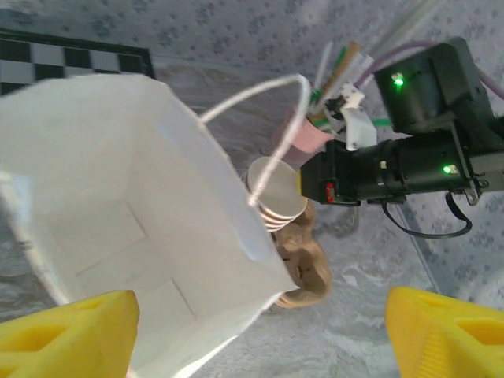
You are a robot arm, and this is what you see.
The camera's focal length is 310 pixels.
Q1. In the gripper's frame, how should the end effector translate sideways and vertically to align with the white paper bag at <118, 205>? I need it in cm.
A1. Move the gripper 21 cm to the left and 15 cm down.

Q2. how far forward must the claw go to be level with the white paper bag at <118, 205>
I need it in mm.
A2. Looks like 330 mm.

